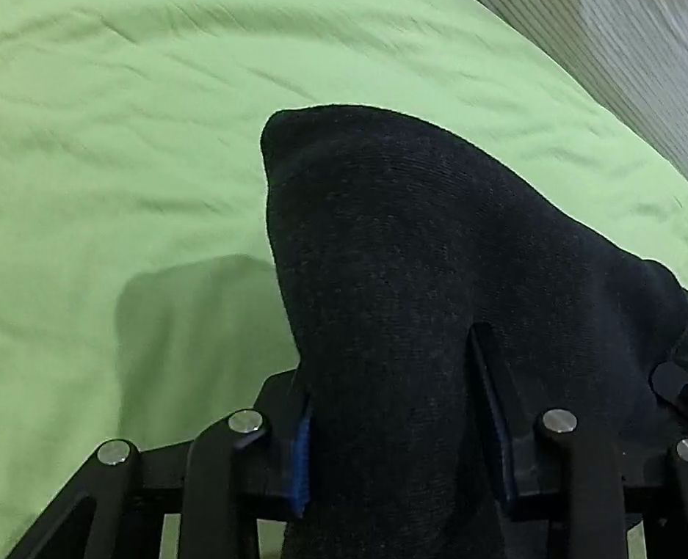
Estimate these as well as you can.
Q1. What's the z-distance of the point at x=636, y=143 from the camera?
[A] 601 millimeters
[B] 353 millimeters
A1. A

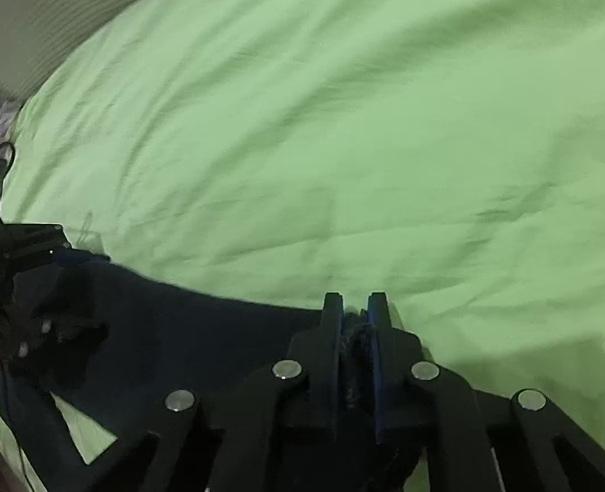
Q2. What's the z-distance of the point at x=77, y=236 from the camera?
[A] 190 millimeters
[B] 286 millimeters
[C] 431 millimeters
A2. B

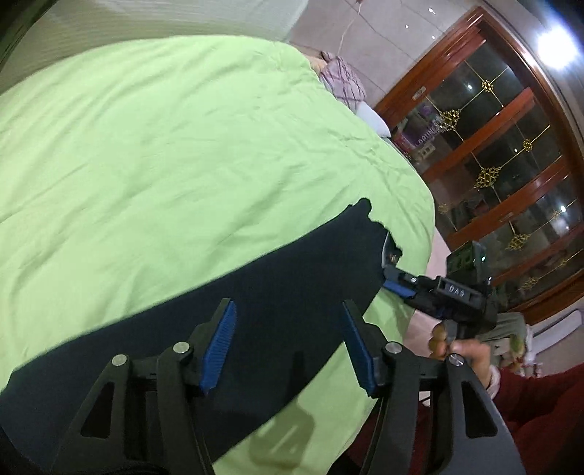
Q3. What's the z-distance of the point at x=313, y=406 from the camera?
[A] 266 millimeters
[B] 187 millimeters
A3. B

